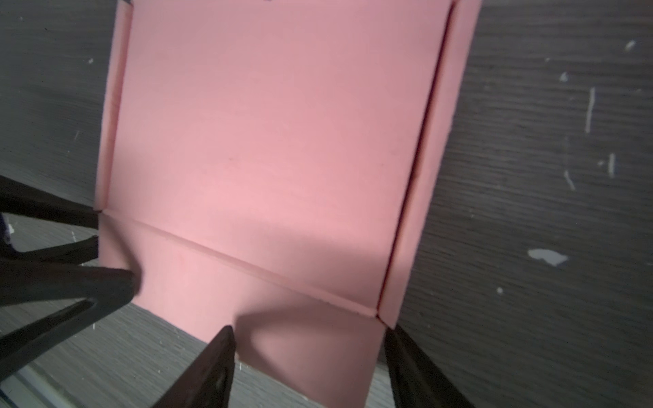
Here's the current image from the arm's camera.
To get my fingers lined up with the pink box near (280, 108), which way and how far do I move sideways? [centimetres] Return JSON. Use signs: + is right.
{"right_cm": -1.1}
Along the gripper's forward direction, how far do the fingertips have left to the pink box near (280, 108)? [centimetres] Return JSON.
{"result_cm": 3.3}
